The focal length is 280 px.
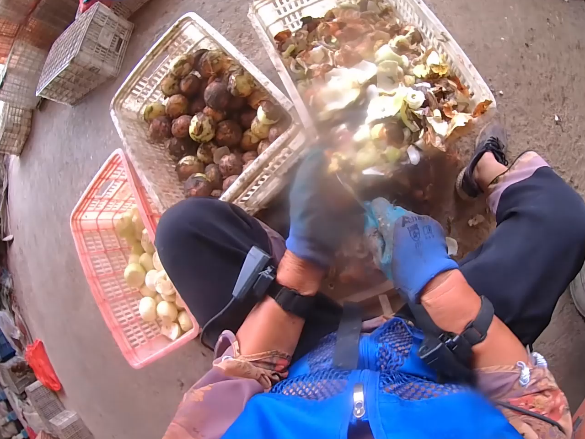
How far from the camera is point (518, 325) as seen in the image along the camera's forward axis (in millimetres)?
259

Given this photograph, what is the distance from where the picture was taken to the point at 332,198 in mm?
336

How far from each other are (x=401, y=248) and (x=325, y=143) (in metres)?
0.258

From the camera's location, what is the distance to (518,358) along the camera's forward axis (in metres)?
0.218

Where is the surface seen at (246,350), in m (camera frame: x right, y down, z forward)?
(-0.064, 0.164, 0.330)

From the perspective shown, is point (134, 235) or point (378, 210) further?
point (134, 235)

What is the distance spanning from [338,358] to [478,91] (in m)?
0.507

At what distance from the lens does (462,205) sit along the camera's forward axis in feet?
2.085

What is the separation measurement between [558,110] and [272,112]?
0.846 m

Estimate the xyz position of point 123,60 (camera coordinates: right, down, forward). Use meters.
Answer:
(-0.813, -0.704, 0.961)

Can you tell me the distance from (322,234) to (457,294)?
0.177 m

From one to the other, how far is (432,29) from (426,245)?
0.451 metres

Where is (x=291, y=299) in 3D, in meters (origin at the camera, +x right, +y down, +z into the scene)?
(-0.003, 0.098, 0.340)

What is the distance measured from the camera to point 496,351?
0.228m

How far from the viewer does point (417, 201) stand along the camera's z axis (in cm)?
67.6

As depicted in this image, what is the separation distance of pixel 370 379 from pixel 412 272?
131mm

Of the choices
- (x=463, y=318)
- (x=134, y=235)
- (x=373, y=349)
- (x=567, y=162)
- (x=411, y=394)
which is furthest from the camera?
(x=134, y=235)

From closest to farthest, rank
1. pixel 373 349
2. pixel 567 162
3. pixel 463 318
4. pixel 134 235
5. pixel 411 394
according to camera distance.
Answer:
1. pixel 411 394
2. pixel 463 318
3. pixel 373 349
4. pixel 567 162
5. pixel 134 235

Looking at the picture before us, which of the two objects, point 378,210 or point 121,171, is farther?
point 121,171

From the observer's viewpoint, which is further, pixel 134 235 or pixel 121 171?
pixel 134 235

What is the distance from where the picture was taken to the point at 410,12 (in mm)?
456

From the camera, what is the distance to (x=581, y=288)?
432 millimetres

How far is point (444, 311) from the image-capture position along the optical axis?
263 mm
